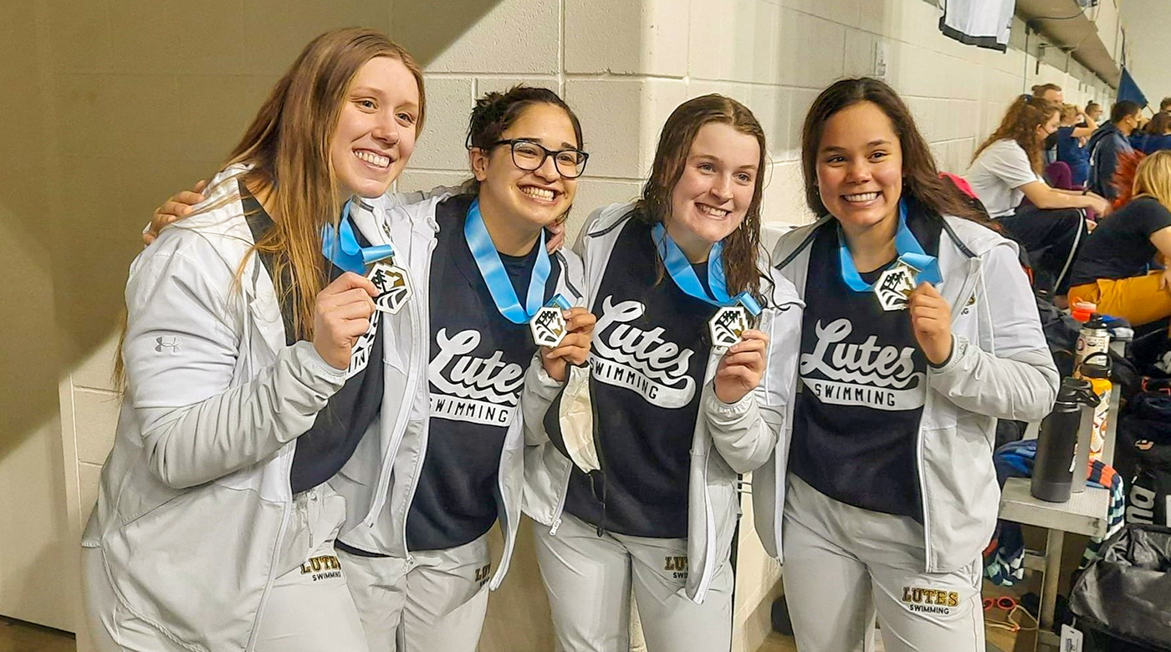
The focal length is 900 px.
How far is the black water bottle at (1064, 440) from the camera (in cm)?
230.1
